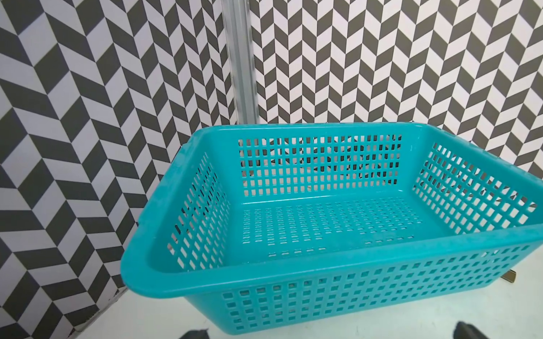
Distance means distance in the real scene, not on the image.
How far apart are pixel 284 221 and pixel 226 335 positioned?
0.162 metres

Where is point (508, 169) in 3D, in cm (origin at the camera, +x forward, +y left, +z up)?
(23.3, -25.7, 0.1)

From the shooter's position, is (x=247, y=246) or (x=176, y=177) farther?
(x=247, y=246)

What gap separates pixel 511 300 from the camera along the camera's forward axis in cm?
21.5

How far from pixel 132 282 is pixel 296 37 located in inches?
17.57

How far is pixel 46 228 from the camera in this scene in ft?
0.879

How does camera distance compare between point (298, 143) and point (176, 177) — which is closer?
point (176, 177)

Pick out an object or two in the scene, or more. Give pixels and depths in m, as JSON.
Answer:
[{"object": "teal perforated basket", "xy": [317, 266], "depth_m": 0.144}]

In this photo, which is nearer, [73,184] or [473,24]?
[73,184]

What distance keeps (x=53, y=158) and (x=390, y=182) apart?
433 millimetres

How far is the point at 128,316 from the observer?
0.804 feet

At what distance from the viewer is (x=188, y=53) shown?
0.424 metres

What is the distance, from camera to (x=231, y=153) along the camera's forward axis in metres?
0.352

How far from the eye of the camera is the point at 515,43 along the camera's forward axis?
34.6cm

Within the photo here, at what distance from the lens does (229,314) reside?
18.7cm

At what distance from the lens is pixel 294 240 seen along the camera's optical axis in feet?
1.047

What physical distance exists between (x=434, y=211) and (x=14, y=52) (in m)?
0.487

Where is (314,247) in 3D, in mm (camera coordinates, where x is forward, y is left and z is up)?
(305, -58, -97)
